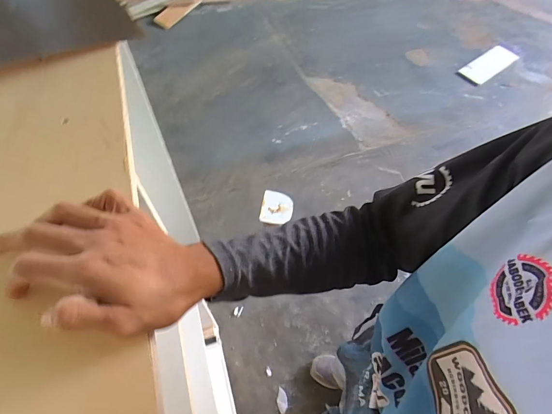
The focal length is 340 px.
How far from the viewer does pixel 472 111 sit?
198.9 centimetres

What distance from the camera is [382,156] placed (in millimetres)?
1835

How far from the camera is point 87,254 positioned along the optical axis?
24.9 centimetres

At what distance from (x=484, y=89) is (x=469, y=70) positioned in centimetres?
16.6

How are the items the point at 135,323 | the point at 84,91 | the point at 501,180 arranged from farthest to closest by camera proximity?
the point at 84,91 → the point at 501,180 → the point at 135,323

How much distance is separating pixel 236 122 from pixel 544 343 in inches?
77.20

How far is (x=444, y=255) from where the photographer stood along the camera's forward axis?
1.056 ft

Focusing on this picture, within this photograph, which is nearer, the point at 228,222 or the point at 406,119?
the point at 228,222

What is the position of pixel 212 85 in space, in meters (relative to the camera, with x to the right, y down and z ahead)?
(-0.380, -0.732, 2.023)

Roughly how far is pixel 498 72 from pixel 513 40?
0.271 meters

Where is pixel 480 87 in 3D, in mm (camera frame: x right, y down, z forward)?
(1282, -746, 2103)

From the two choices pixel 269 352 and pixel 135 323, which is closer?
pixel 135 323

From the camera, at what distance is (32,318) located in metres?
0.274

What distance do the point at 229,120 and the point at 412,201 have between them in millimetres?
1812

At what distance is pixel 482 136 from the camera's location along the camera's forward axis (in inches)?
75.39

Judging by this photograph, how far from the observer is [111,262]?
0.823 feet

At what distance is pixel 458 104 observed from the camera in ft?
6.628

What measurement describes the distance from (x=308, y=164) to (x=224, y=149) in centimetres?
54.0

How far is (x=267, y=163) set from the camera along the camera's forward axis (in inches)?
70.91

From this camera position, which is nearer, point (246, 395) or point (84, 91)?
point (84, 91)

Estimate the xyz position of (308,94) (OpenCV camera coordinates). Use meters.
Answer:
(0.205, -0.708, 2.107)

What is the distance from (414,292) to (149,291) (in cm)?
27.3

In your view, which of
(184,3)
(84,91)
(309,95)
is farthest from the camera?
(184,3)
